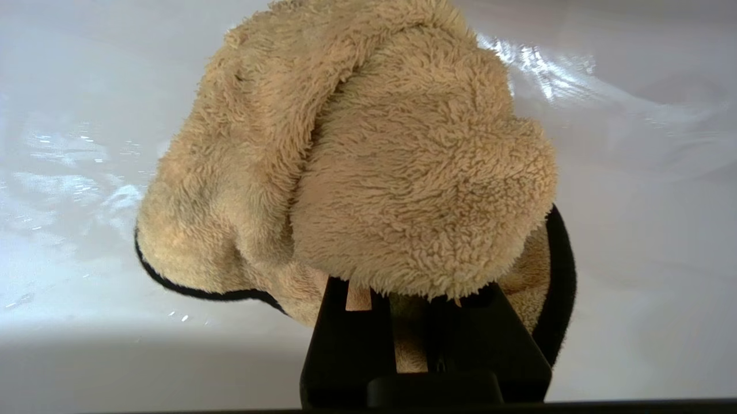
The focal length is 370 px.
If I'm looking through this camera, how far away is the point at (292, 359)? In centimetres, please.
21.9 cm from the camera.
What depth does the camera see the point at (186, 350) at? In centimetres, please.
About 21.4 cm.
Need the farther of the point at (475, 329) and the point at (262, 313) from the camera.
The point at (262, 313) is further away.
